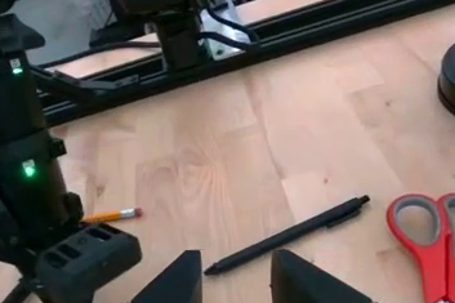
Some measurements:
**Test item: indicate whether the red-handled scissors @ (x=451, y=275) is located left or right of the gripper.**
right

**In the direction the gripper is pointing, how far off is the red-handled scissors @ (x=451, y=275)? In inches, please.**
~5.5 in

